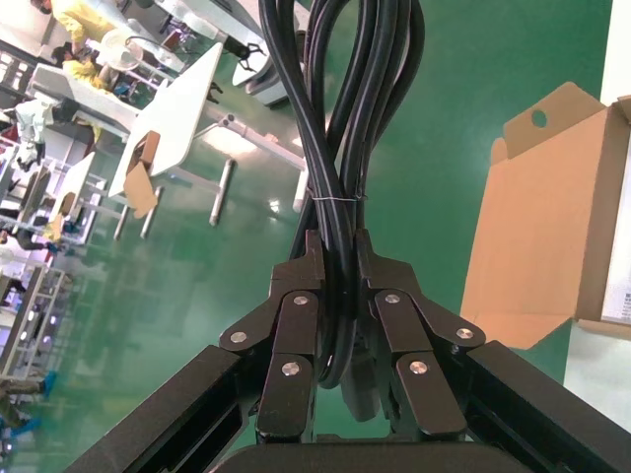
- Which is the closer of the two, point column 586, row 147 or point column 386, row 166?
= point column 586, row 147
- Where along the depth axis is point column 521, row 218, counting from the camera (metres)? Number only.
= 0.56
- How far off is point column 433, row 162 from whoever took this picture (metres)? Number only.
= 1.63
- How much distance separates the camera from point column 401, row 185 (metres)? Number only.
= 1.70
